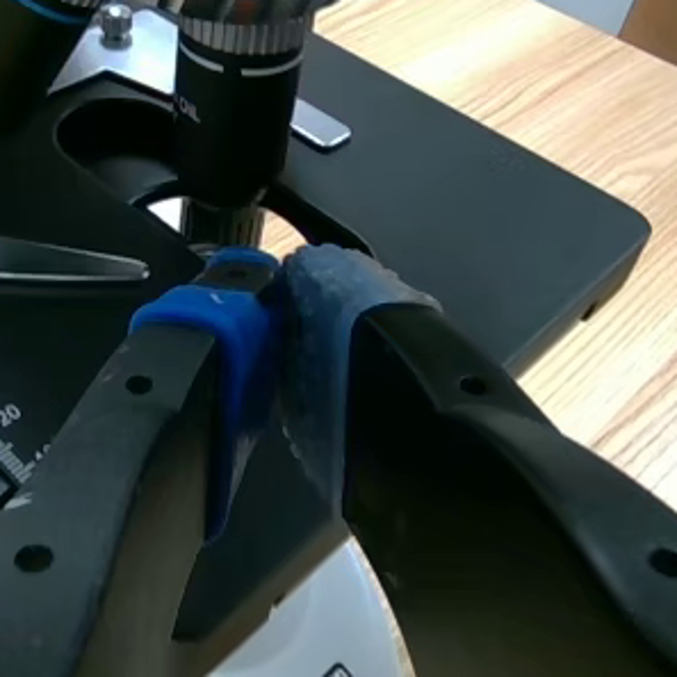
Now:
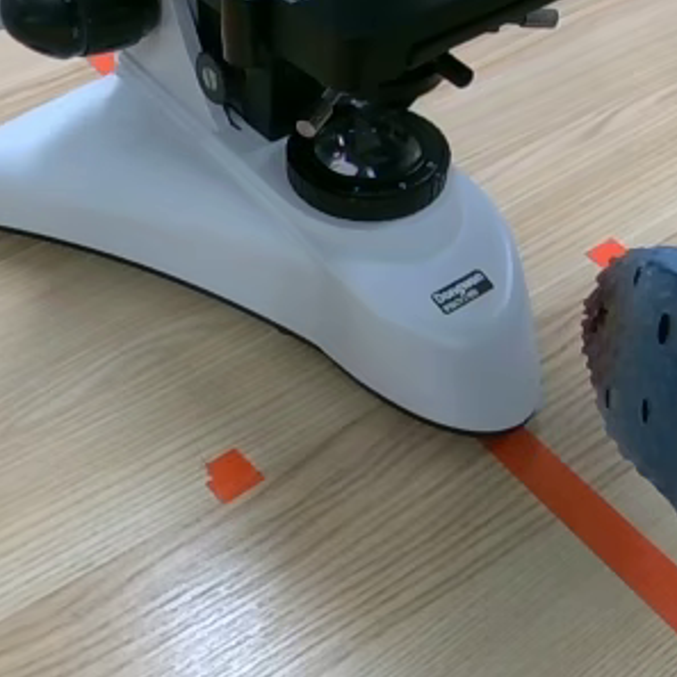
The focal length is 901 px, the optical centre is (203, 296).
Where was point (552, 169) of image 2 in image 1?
hidden
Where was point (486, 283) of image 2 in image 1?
out of view
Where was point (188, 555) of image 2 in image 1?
out of view
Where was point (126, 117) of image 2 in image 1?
out of view
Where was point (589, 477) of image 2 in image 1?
out of view
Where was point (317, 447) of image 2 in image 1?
out of view
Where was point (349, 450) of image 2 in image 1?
out of view
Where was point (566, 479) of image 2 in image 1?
out of view
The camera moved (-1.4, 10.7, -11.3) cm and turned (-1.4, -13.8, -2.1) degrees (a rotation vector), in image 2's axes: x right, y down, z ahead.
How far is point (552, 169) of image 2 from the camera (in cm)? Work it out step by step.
Match in image 1: hidden, so can't triangulate
Depth by eye ≈ 47.0 cm
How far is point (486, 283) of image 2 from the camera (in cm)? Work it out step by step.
Match in image 1: out of view, so can't triangulate
Depth by eye ≈ 34.1 cm
